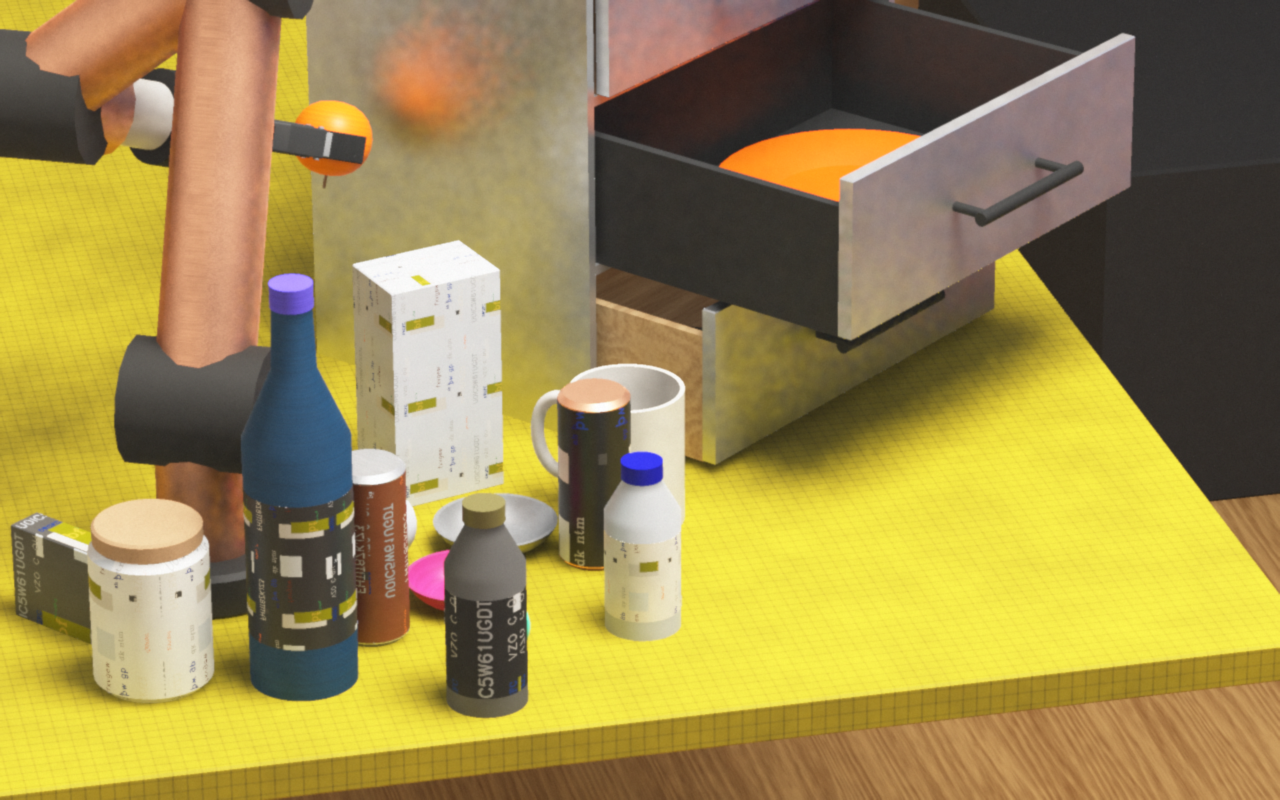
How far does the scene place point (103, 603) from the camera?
12.470 ft

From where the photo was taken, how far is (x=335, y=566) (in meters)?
3.795

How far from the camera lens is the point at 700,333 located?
4121 mm

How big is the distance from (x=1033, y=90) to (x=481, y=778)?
150.0cm

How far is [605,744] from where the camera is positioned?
3802mm

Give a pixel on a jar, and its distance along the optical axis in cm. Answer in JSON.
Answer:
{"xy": [150, 601], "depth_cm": 378.7}

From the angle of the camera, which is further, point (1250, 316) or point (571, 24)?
point (1250, 316)

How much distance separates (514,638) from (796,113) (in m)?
0.756

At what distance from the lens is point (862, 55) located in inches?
173.06

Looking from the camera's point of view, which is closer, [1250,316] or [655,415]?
[655,415]

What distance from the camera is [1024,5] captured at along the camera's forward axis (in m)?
6.254

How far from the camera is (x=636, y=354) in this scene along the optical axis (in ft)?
13.664

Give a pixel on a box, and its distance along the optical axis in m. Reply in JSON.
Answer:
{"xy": [431, 368], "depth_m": 4.070}

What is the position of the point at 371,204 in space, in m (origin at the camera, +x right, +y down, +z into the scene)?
(-0.208, -0.152, 4.269)

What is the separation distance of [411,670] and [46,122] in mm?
475

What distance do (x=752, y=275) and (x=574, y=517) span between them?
0.232 m

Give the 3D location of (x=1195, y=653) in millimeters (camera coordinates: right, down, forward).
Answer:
(392, 179, 3885)

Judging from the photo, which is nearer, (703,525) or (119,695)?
(119,695)

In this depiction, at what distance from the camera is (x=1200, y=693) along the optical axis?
5.584 meters
